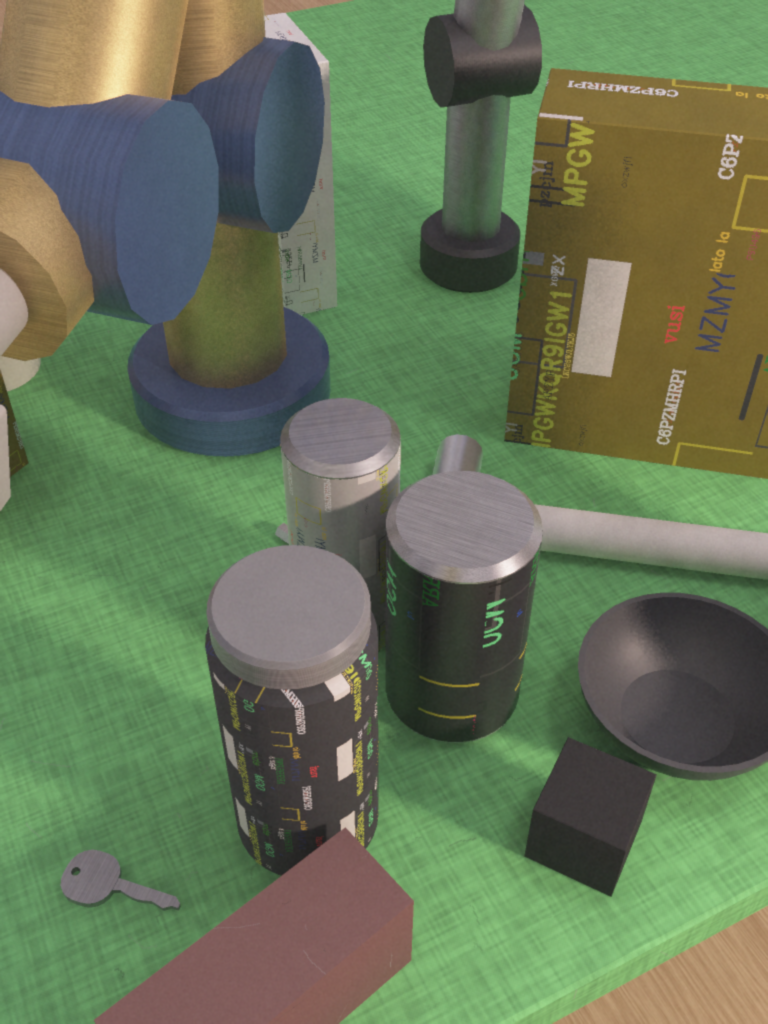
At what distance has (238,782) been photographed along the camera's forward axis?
1.437ft

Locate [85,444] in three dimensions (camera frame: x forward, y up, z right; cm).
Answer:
(68.1, 4.2, -18.4)

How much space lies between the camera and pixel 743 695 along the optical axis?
0.537 meters

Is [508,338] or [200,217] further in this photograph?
[508,338]

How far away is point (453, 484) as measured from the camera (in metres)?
0.478

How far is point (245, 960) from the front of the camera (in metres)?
0.400

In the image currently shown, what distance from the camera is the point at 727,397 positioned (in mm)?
625

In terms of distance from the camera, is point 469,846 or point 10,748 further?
point 10,748

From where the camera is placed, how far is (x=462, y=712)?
506 millimetres

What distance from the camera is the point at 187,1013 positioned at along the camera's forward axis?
1.269 feet

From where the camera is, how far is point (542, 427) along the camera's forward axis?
0.668 metres

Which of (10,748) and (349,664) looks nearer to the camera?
(349,664)

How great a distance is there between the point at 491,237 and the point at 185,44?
0.315 meters

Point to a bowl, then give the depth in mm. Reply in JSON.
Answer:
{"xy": [679, 684], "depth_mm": 548}

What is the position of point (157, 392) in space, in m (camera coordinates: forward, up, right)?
(0.662, 0.072, -0.136)

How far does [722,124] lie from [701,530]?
20.6 cm

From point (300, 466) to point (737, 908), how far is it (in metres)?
0.269

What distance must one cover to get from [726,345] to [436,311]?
241 mm

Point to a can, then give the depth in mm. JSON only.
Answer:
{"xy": [458, 603], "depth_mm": 452}
